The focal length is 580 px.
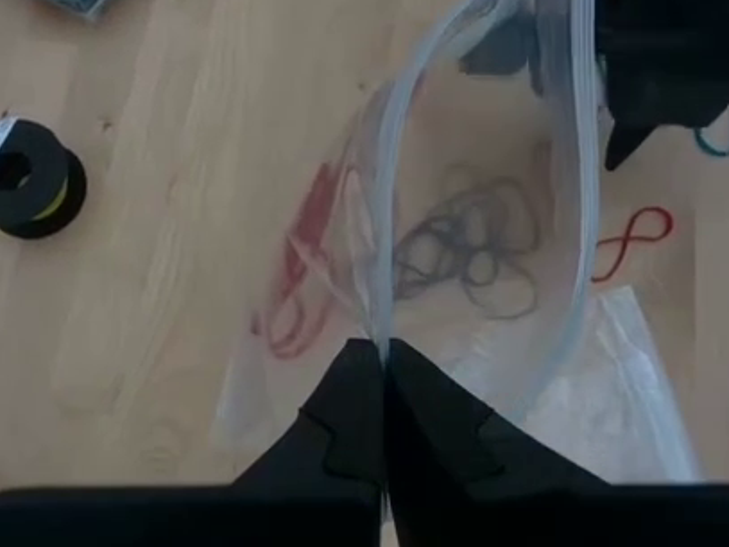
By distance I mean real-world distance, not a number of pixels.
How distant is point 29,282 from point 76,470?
120 mm

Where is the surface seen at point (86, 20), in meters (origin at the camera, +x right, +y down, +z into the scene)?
(-0.196, -0.178, 0.392)

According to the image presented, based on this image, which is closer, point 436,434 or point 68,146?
point 436,434

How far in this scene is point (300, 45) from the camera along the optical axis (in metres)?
0.398

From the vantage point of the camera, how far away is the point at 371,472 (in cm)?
6.1

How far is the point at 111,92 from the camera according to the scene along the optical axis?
1.255 ft

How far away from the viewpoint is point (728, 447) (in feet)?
1.174

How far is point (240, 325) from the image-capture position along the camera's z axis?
13.98 inches

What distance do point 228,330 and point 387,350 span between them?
0.271 metres

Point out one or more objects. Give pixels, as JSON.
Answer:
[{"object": "clear plastic bag", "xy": [488, 203]}]

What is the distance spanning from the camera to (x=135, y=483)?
1.089 ft

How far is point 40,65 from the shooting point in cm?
38.3

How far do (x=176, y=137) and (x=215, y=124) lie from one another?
0.028m

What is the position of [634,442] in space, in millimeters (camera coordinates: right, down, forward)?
(160, 100, 355)

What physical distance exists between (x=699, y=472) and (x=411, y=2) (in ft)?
1.166

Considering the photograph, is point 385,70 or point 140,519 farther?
point 385,70

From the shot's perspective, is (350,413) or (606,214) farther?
(606,214)

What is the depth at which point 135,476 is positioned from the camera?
333 mm
